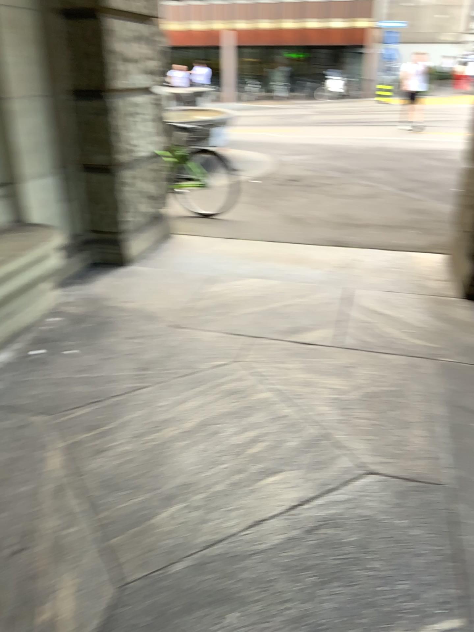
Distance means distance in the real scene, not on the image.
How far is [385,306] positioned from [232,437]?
1.67 m

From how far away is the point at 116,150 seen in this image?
3947mm

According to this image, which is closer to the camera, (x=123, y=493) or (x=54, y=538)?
(x=54, y=538)

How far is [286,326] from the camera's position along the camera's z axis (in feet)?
10.5

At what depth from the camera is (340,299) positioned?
358 cm

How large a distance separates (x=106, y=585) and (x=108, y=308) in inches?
80.4

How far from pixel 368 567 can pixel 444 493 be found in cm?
47

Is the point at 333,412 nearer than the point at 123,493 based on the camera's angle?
No

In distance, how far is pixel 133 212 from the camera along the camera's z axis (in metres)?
4.18

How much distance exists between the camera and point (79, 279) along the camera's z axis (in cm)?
388

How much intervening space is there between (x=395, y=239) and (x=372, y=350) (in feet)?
7.09

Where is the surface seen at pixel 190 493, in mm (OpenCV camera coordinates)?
(-169, 678, 1942)

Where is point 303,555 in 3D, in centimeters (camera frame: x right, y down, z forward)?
(22, 79, 170)

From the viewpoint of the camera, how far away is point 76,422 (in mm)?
2324

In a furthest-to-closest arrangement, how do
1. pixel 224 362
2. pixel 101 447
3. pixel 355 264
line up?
pixel 355 264, pixel 224 362, pixel 101 447

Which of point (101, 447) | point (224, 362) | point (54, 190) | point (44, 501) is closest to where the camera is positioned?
point (44, 501)

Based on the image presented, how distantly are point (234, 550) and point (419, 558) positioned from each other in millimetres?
593

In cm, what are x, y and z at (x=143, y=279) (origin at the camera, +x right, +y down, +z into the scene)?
(-69, -22, 392)

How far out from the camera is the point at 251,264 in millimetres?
4254

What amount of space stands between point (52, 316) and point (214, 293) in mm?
1077

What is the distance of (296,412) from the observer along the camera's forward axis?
2404 millimetres

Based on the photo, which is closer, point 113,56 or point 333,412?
point 333,412

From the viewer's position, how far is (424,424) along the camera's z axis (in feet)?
7.58
